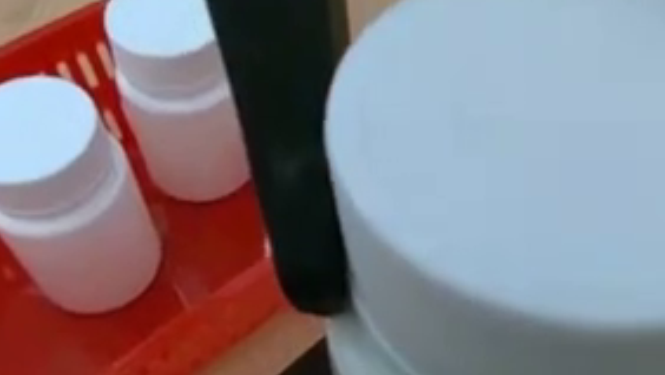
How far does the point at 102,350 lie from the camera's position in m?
0.244

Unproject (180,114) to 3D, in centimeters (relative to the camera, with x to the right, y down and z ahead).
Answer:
(-4.4, -2.1, 23.4)

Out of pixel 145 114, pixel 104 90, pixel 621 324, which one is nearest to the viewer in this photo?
pixel 621 324

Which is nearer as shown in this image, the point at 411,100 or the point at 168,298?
the point at 411,100

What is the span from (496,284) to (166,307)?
219mm

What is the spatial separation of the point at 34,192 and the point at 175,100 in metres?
0.050

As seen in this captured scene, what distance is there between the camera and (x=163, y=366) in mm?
211

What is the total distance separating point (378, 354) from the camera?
0.060 meters

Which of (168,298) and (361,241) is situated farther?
(168,298)

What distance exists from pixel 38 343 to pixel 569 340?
0.755ft

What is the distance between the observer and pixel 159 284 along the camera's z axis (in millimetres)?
257

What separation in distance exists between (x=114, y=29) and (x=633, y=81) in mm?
193

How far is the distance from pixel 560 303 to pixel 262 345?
210mm

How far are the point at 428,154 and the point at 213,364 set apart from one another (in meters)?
0.206

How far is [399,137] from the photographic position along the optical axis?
0.170ft

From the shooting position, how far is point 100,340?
0.246 m

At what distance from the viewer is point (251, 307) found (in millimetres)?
224

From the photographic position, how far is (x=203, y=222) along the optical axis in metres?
0.270

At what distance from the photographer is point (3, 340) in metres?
0.246

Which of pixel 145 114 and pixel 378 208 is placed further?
pixel 145 114

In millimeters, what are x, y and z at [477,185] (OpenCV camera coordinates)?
(10, 0, 49)

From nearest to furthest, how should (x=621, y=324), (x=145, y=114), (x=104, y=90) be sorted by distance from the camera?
(x=621, y=324) → (x=145, y=114) → (x=104, y=90)

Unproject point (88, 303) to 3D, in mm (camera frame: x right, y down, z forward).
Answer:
(-74, 36, 242)
